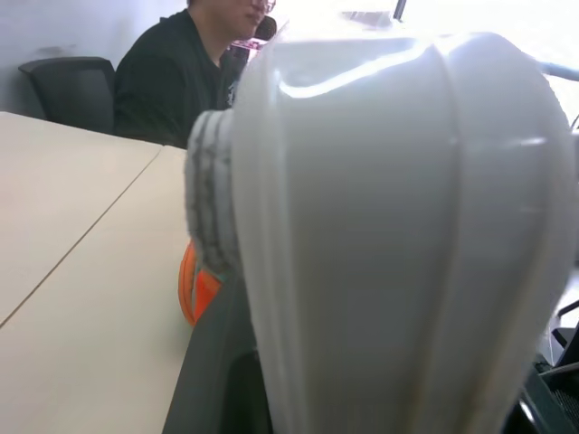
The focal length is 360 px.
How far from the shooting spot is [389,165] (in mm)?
50

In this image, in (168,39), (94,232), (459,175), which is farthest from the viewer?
(168,39)

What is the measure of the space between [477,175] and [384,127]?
14 millimetres

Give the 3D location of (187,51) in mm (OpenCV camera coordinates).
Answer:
(-232, -380, 806)

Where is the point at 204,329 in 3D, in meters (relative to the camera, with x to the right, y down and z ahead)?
(-0.017, 0.022, 0.069)

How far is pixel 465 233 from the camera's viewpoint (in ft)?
0.167

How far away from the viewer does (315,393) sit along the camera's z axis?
0.058 metres

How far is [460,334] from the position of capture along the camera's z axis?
0.182 ft

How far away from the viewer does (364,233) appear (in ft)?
0.166

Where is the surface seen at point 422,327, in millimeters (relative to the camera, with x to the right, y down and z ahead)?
(21, 17, 55)

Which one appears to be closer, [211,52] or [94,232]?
[94,232]

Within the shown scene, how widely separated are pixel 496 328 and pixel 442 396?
15mm

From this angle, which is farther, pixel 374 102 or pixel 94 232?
pixel 94 232

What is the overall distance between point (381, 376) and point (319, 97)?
4.5cm

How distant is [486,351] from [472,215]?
0.92 inches

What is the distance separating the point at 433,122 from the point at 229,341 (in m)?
0.050

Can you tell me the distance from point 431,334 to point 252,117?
1.71 inches

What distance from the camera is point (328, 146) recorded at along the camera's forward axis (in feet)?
0.165

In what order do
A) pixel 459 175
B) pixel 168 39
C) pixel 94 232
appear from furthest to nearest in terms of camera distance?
pixel 168 39, pixel 94 232, pixel 459 175

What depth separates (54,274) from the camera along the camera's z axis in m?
0.339

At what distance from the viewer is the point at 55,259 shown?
1.159 feet

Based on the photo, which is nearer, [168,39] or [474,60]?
[474,60]

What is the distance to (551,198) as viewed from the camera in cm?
4.9
